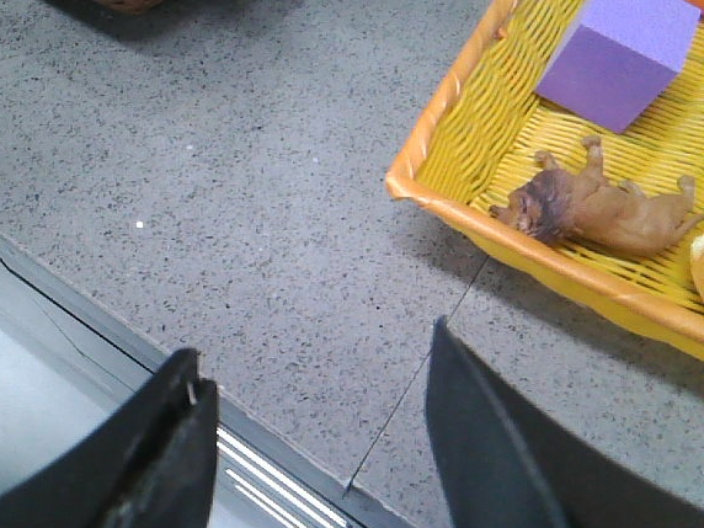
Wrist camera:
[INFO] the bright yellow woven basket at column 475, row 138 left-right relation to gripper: right
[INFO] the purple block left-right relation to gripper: right
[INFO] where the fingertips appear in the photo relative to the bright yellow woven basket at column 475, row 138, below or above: below
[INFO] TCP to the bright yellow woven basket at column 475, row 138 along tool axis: 23.8 centimeters
